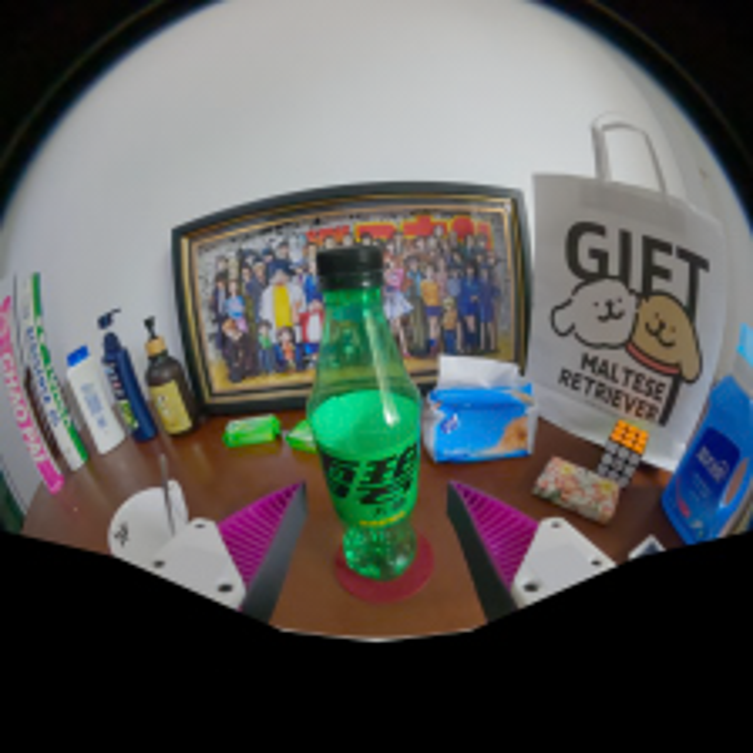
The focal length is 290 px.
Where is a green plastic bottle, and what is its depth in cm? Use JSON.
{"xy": [364, 405], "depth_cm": 14.0}
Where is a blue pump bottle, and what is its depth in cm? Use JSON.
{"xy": [132, 394], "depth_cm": 37.8}
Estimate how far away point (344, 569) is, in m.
0.219
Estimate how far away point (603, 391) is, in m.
0.298
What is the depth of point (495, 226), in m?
0.430
